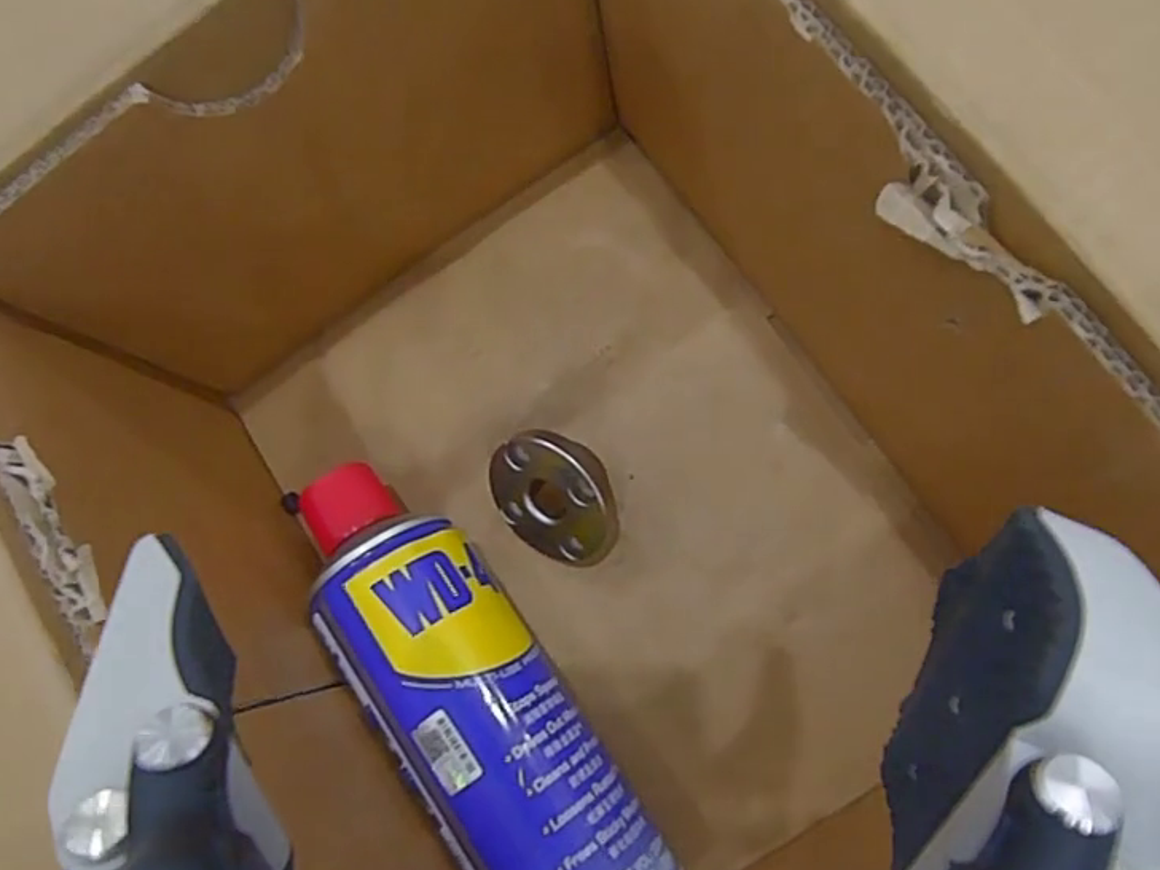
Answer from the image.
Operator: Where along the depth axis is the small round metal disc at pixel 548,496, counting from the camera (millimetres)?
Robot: 297 mm
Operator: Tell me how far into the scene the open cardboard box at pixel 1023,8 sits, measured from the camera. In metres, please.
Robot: 0.152 m
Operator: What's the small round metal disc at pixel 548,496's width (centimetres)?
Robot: 5.9 cm
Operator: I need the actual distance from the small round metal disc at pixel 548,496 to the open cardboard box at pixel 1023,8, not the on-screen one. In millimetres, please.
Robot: 208 mm
